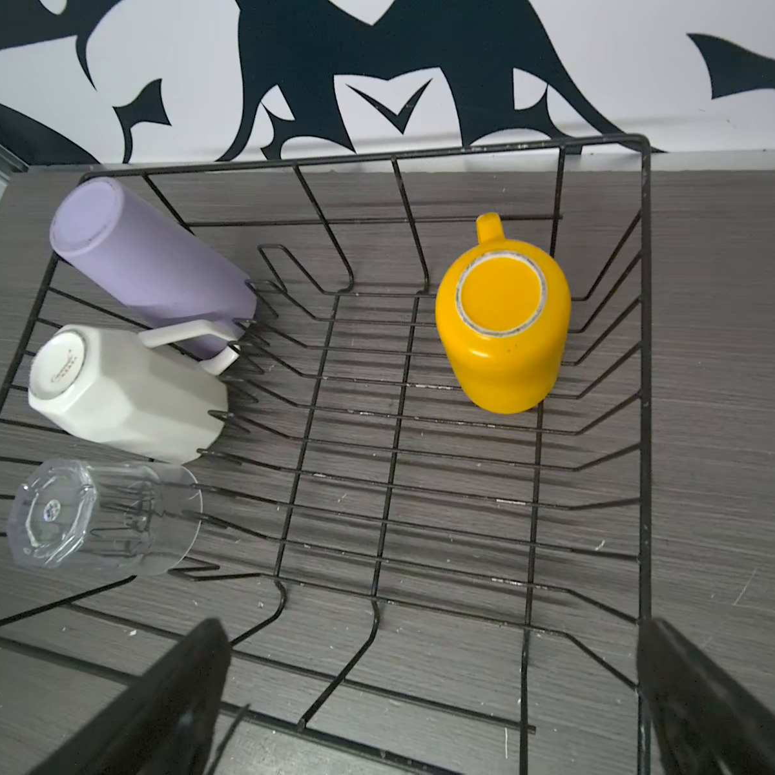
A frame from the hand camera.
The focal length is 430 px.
An arm moving in from the image's right side grabs the first object it reaches horizontally. Which is it, the yellow mug near (x=503, y=294) or the white mug near (x=115, y=389)?
the yellow mug

A robot computes the horizontal offset from the white mug near (x=115, y=389) to the yellow mug near (x=503, y=294) in image pixels, with x increasing rightward. Is that offset negative or positive?
positive

